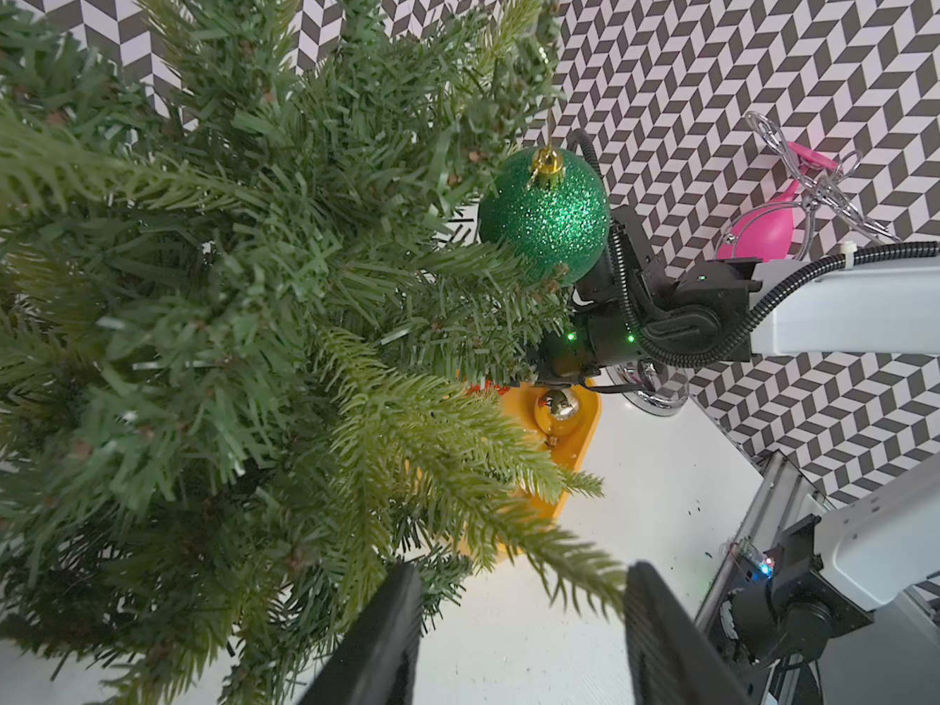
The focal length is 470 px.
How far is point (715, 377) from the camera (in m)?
0.768
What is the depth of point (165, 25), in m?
0.165
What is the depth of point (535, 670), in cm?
40.2
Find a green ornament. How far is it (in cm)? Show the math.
Position in the image: (543, 212)
Edges: (520, 252), (587, 164)
Size in pixels = sqrt((587 - 520)^2 + (252 - 164)^2) = 111 px
Physical size: about 4.5 cm
Depth = focal length * physical size / size in pixels = 470 * 4.5 / 111 = 19.1 cm
